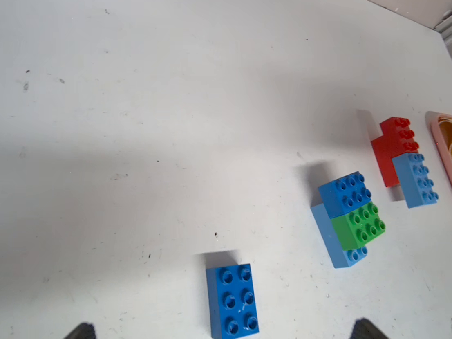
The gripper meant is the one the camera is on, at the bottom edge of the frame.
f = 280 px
the blue brick at pixel (229, 281) distance (gripper tips) ... 11.8 cm.
end effector approach offset of the green brick at pixel (359, 227) ... 15.6 cm.
the green brick at pixel (359, 227) horizontal side vs hand ... Right.
